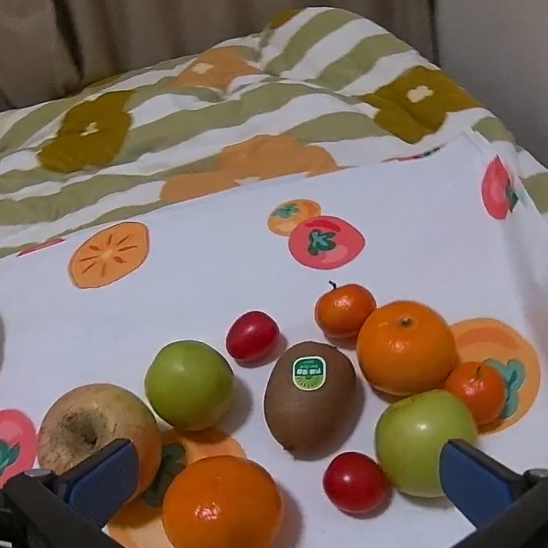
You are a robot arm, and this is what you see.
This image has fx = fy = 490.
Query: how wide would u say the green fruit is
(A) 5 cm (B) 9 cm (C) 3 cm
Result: A
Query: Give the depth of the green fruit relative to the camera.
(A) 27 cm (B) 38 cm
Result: A
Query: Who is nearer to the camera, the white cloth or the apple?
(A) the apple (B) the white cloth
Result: A
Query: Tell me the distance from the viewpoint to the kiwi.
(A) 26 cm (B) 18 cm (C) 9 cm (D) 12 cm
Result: A
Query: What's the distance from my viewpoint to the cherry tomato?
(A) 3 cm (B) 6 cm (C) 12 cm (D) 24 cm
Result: D
